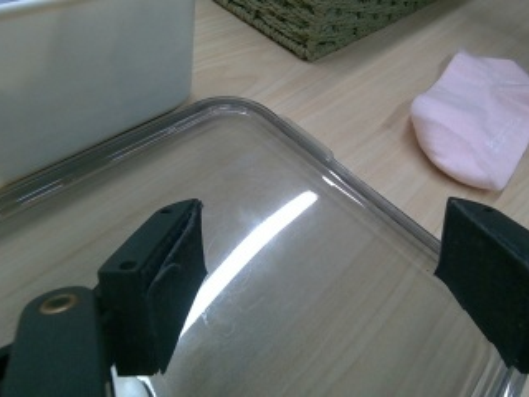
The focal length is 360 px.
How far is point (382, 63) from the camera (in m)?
0.28
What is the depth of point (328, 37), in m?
0.26
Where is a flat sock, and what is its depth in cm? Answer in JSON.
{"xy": [483, 124], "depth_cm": 25.5}
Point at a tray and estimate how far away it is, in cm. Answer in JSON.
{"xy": [285, 156], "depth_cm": 20.2}
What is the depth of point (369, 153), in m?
0.22
